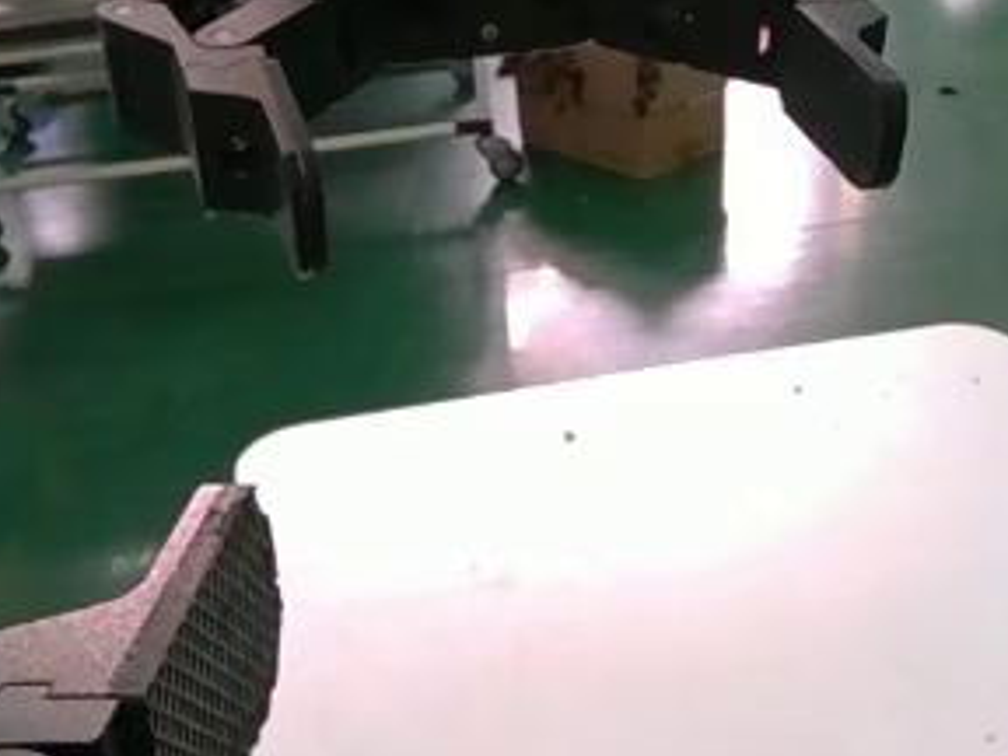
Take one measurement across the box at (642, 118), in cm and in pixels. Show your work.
Actual size ≈ 48.2 cm
Edge pixels: (517, 87), (721, 138)
Size in pixels = sqrt((721 - 517)^2 + (138 - 87)^2) = 210 px
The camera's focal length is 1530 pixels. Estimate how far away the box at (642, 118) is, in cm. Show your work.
Distance = focal length * actual size / size in pixels = 1530 * 48.2 / 210 = 351.2 cm
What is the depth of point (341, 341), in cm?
263.8
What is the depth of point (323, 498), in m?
0.925
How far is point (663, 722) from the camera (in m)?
0.752
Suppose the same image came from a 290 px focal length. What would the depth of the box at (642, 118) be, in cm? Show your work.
Distance = focal length * actual size / size in pixels = 290 * 48.2 / 210 = 66.6 cm
